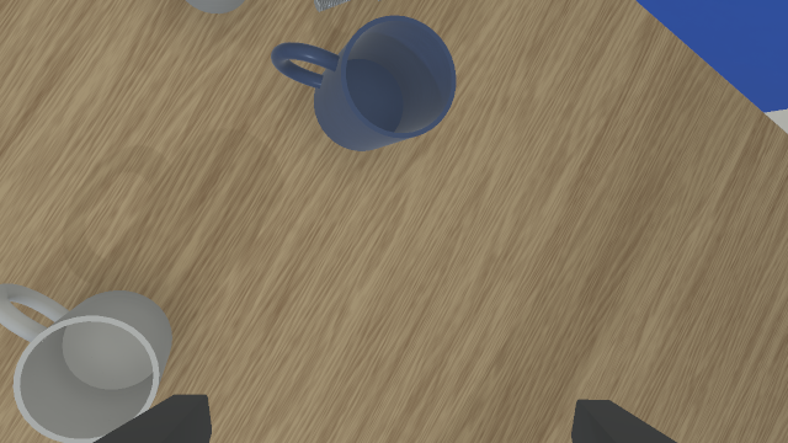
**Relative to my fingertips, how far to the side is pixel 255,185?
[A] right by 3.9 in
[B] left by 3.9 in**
[B]

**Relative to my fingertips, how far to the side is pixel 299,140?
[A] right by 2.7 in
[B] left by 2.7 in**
[B]

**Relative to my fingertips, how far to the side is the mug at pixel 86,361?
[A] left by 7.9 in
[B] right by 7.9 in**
[A]

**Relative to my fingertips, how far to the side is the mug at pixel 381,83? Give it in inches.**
Left by 0.4 in.

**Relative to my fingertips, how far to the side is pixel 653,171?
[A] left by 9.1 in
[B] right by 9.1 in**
[B]

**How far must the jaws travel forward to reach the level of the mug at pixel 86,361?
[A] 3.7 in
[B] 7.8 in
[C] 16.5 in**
[B]

